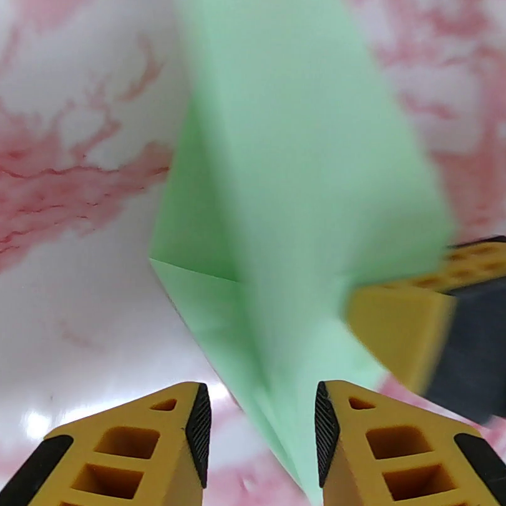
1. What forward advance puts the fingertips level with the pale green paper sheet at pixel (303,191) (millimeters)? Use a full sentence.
The remaining forward travel before the fingers are even with the pale green paper sheet at pixel (303,191) is 60 mm.
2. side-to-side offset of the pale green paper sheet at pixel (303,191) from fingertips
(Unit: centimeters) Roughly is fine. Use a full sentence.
The left-right offset of the pale green paper sheet at pixel (303,191) with respect to the end effector is 2 cm to the right.
